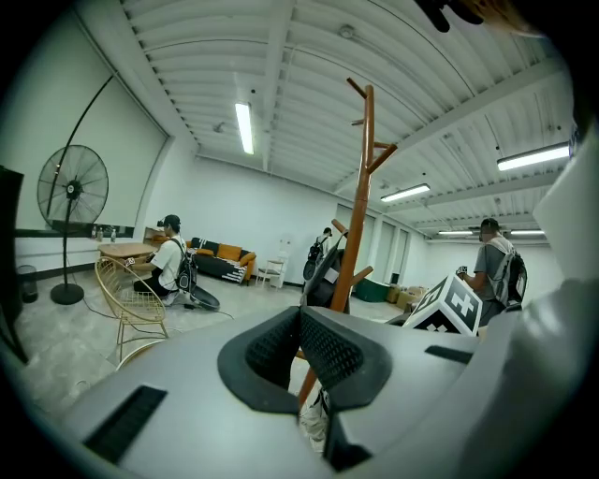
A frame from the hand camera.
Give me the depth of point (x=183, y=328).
Approx. 4.2ft

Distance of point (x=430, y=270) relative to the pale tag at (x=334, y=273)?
Approx. 28.6ft

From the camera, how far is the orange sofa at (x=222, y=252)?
Approx. 12.8ft

